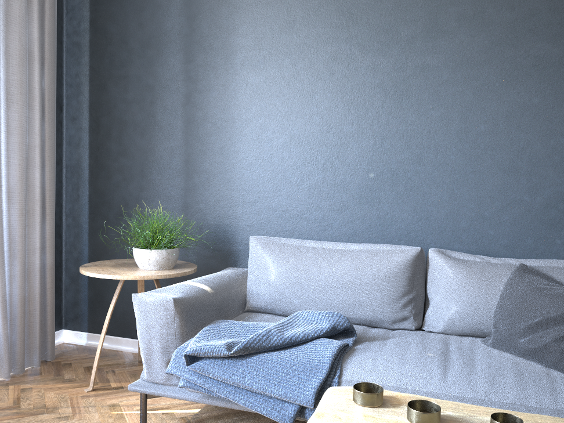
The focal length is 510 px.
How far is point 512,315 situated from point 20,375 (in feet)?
8.08

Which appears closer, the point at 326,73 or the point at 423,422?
the point at 423,422

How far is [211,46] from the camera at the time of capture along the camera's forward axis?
9.70 ft

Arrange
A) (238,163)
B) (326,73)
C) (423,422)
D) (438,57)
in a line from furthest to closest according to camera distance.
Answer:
(238,163) > (326,73) > (438,57) > (423,422)

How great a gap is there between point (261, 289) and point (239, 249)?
1.61 ft

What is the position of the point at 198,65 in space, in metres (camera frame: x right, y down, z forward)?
(-0.48, -0.84, 2.99)

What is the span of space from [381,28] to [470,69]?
19.5 inches

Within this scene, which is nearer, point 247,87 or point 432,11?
point 432,11

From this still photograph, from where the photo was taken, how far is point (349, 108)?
2719mm

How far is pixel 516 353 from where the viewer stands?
1.92m

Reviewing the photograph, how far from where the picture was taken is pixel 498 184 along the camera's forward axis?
2.50 metres

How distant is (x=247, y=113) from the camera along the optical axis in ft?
9.52

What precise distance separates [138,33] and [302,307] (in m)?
1.92

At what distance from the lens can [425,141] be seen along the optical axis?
8.54ft

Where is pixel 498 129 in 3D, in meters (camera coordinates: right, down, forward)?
(1.05, -0.40, 2.49)

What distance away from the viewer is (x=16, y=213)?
8.90 feet

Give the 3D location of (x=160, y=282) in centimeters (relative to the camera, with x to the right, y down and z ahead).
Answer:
(-74, 43, 311)

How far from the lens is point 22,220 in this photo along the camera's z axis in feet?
8.97

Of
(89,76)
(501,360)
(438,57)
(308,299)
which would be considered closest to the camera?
(501,360)

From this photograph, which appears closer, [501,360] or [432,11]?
[501,360]

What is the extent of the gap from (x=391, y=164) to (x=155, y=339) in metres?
1.44

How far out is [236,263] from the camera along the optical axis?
2.95 m

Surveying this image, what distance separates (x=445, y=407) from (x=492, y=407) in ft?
2.01
